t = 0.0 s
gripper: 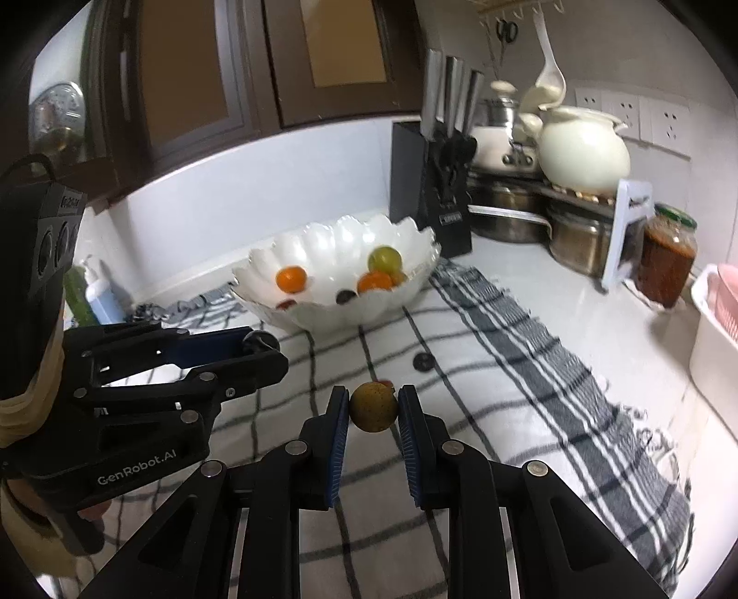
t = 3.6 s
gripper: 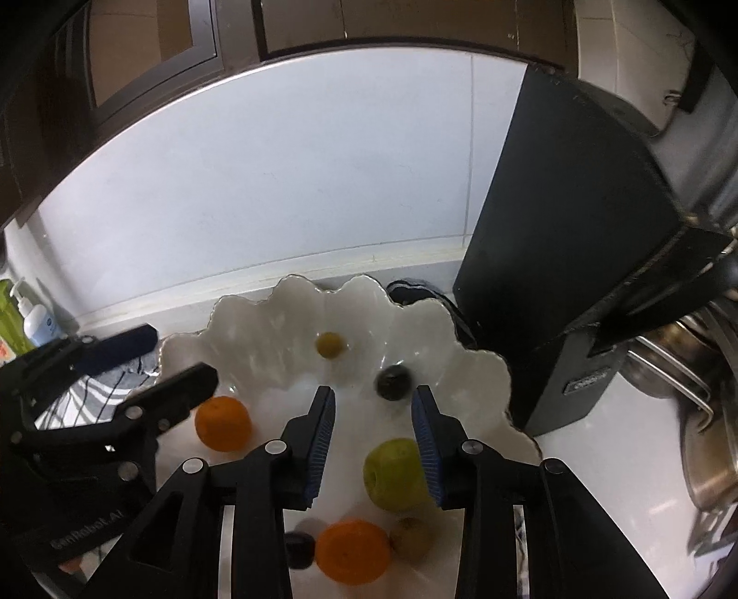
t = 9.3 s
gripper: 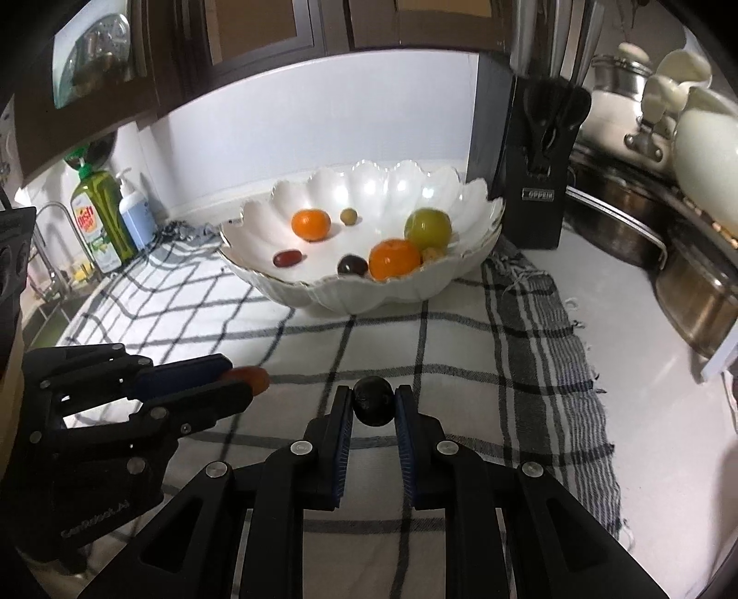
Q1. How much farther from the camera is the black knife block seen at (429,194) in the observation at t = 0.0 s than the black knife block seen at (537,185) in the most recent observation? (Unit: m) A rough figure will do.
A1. 0.15 m.

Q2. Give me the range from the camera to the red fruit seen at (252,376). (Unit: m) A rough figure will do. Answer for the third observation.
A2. Roughly 0.13 m.

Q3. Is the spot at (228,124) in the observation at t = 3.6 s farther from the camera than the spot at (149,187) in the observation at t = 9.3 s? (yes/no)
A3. No.

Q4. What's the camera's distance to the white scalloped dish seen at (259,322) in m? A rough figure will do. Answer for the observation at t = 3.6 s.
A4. Roughly 0.23 m.

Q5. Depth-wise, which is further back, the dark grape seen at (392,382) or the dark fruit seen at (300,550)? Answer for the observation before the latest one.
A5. The dark grape.

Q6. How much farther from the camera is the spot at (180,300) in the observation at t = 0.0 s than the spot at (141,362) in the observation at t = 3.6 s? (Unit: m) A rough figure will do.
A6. 0.18 m.

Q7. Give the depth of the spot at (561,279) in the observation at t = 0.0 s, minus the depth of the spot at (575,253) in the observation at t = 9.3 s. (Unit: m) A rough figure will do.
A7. 0.08 m.

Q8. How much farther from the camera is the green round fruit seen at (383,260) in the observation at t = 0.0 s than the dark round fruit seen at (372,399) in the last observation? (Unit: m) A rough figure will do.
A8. 0.26 m.

